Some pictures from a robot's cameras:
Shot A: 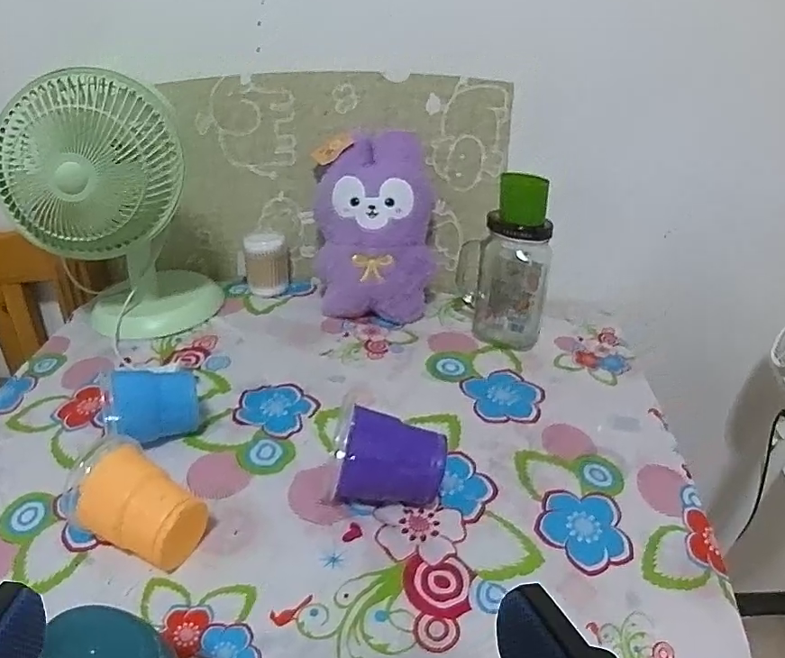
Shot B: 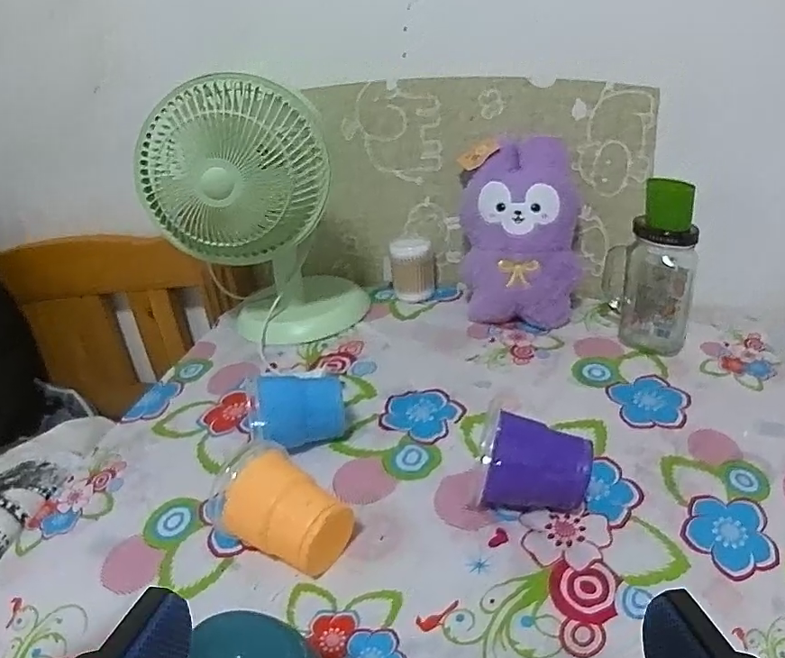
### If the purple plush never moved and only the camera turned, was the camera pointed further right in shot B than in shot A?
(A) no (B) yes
A

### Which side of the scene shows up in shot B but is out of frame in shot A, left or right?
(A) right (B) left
B

